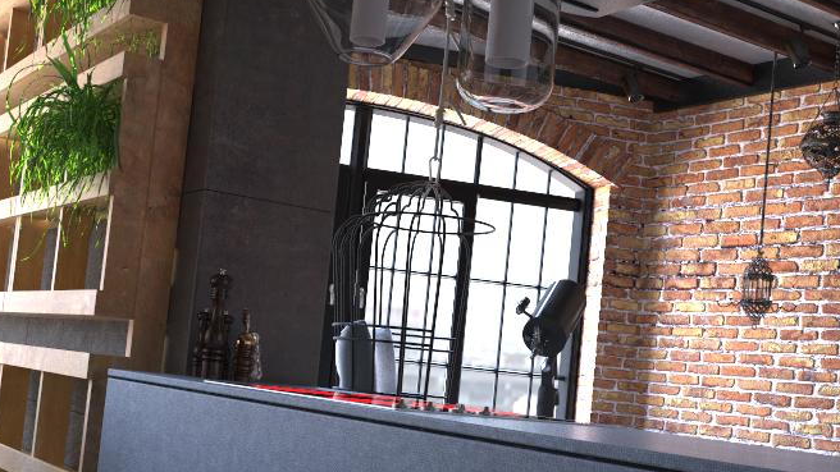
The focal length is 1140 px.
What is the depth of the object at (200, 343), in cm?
296.7
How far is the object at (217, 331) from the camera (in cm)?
290.9
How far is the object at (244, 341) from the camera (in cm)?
296.5
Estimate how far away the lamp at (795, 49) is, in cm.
531.3
